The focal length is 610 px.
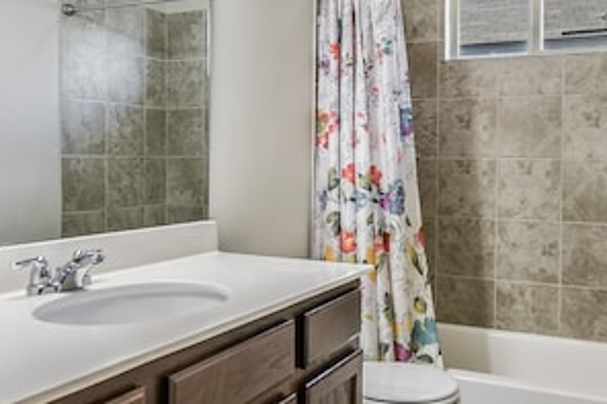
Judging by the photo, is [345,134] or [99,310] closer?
[99,310]

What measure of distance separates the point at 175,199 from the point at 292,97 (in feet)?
2.42

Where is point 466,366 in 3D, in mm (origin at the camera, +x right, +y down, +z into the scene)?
(822, 813, 3004)

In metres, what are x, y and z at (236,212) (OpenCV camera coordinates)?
(-0.22, 0.03, 2.10)

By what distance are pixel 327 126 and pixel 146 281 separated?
3.90ft

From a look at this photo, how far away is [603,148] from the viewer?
2.65 m

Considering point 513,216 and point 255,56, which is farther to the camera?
point 513,216

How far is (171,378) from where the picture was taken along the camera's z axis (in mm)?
1059

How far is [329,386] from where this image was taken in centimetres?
153

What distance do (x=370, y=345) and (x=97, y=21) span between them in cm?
165

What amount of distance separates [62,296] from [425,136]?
2.13m

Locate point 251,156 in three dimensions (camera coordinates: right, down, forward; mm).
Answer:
(-176, -164, 2160)

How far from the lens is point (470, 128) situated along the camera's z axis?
2.97m

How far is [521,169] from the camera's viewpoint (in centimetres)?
286

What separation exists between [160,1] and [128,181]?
0.55 metres

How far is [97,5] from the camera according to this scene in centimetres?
163

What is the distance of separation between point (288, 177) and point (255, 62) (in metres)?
0.47

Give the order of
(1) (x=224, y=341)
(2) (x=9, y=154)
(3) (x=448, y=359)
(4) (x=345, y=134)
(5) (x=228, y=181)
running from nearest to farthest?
1. (1) (x=224, y=341)
2. (2) (x=9, y=154)
3. (5) (x=228, y=181)
4. (4) (x=345, y=134)
5. (3) (x=448, y=359)

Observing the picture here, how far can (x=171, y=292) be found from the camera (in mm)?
1532

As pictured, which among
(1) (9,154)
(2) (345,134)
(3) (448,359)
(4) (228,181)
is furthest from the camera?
(3) (448,359)

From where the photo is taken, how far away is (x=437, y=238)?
3.10 m

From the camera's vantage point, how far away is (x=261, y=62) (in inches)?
86.4

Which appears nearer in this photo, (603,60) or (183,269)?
(183,269)
